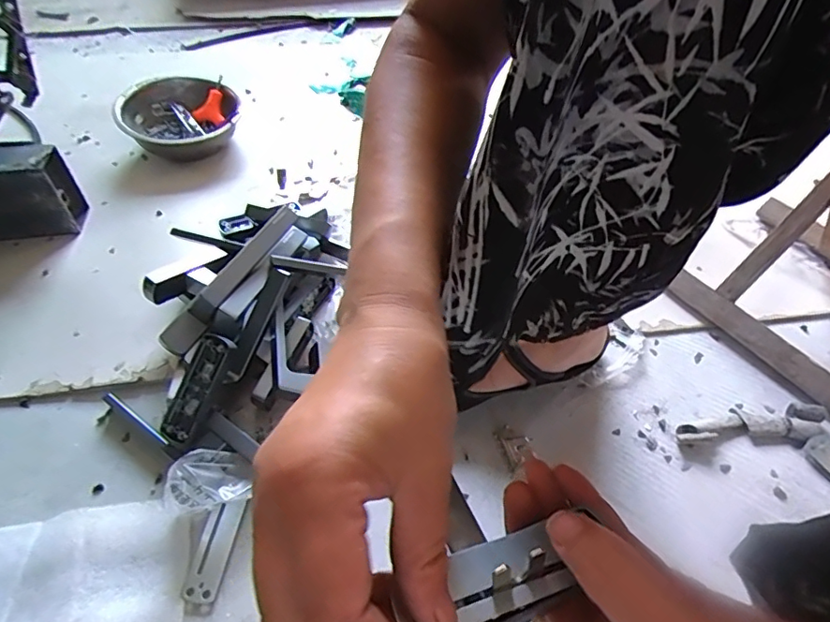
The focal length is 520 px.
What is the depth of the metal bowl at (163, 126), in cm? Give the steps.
Edges: (112, 113), (238, 113)
True size: about 19.6 cm
Size in pixels = 238 - 112 = 126 px
Distance = focal length * true size / size in pixels = 520 * 19.6 / 126 = 80.9 cm
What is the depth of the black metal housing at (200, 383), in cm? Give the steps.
Edges: (222, 338), (170, 441)
True size: about 10.5 cm
Size in pixels = sqrt((222 - 170)^2 + (441 - 338)^2) = 115 px
Distance = focal length * true size / size in pixels = 520 * 10.5 / 115 = 47.5 cm
